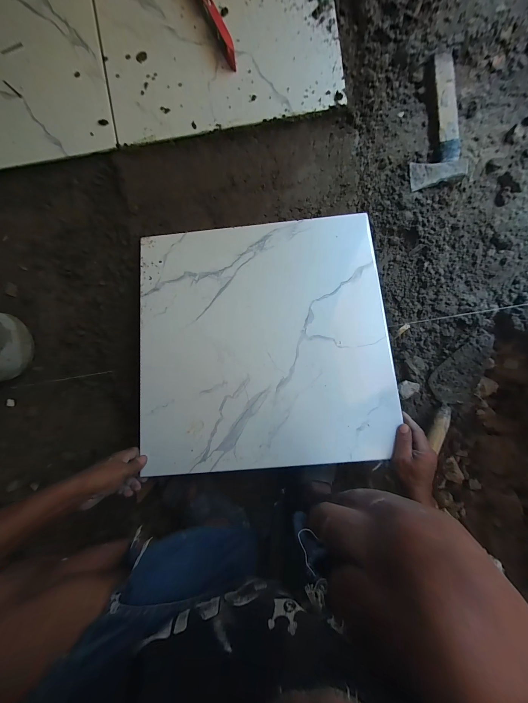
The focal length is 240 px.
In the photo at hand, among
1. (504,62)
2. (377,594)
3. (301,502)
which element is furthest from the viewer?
(504,62)

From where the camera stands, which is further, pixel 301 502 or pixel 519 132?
pixel 519 132

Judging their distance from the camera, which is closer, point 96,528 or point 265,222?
point 265,222

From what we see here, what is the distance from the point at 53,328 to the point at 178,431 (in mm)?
435

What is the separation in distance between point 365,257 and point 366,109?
1.091ft

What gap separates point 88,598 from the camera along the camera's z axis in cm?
27.7

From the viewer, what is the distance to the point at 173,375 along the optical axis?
482 mm

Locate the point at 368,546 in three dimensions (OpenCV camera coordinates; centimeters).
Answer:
(9.1, 17.1, 21.3)

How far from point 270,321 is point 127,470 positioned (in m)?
0.374

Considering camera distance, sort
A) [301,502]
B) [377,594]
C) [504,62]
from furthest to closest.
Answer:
[504,62], [301,502], [377,594]

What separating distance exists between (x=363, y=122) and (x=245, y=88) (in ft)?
0.865

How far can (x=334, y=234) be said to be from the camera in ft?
1.693

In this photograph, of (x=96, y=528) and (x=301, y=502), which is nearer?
(x=301, y=502)

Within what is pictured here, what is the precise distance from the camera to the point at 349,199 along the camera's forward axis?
1.740ft

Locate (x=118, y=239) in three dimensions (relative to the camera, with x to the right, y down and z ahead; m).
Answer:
(-0.334, -0.257, 0.559)

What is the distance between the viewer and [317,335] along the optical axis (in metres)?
0.484

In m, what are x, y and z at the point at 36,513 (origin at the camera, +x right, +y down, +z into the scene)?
(-0.288, 0.205, 0.308)

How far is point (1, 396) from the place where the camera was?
0.597 m

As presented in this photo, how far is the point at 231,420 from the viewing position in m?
0.465

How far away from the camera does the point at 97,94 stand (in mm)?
528

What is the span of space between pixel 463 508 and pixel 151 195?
1.003 meters

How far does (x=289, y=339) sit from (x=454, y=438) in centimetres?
43.7

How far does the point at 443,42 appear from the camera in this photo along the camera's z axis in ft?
1.699
